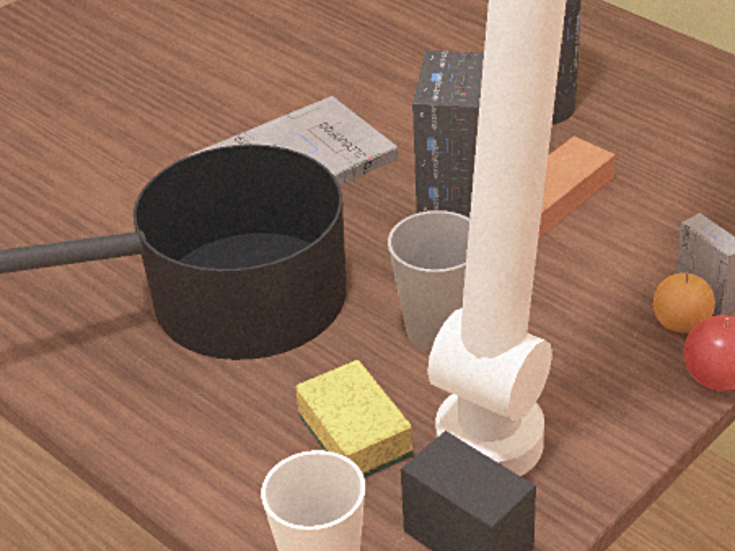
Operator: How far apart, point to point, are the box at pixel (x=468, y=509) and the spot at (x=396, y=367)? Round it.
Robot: 0.3 meters
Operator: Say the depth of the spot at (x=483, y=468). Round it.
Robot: 1.2 meters
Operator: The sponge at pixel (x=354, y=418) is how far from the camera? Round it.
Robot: 1.3 meters
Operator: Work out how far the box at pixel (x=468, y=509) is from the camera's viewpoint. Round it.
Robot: 1.1 meters
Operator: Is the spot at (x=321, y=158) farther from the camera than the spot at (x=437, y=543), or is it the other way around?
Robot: the spot at (x=321, y=158)
